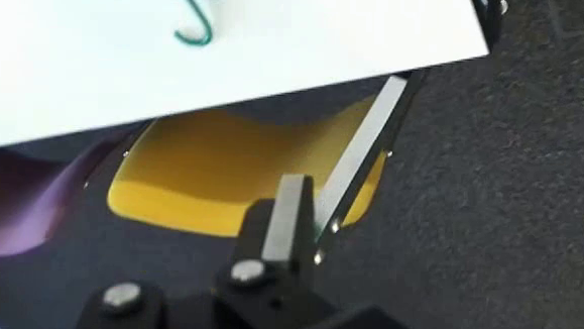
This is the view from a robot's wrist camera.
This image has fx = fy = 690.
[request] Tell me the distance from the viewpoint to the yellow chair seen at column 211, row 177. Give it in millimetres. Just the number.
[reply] 1128
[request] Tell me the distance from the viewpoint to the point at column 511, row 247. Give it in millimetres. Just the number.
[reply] 1864
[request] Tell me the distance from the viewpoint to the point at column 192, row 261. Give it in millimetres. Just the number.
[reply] 2534
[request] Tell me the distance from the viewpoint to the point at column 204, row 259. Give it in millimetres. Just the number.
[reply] 2497
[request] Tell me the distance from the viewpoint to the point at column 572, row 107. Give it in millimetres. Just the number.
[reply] 1529
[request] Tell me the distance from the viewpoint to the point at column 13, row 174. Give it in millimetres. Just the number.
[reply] 1545
